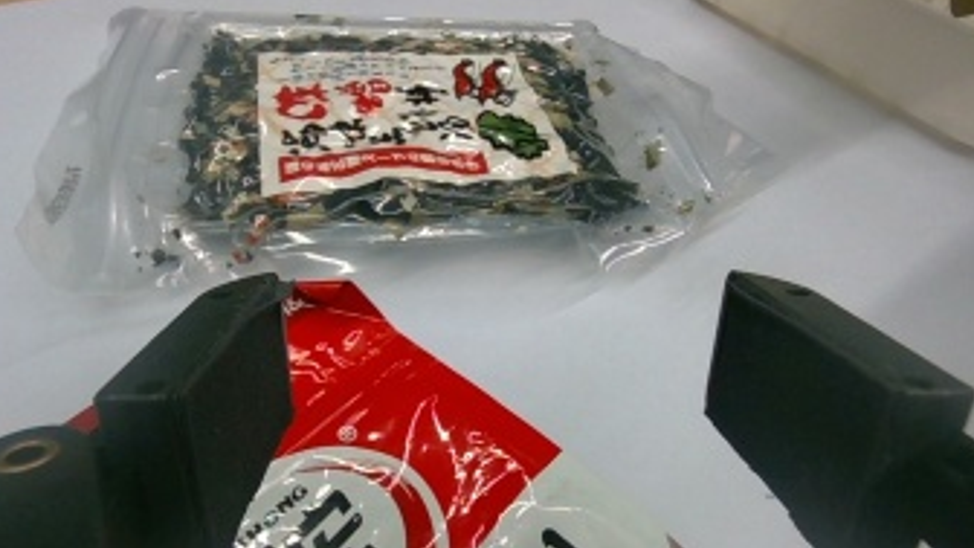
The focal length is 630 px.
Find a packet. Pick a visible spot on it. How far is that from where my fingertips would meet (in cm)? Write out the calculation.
Where the fingertips would meet: at (488, 315), depth ≈ 10.8 cm
Packet: at (271, 143), depth ≈ 23.5 cm
Ahead = object depth - fingertip depth = 23.5 - 10.8 = 12.7 cm
Right of the fingertips ≈ -7.6 cm
Down from the fingertips ≈ -7.0 cm
Total distance = √(ahead² + right² + down²) = √(12.7² + (-7.6)² + (-7.0)²) = 16.4 cm
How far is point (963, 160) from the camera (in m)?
0.32
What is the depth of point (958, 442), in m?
0.07
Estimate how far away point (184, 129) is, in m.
0.24
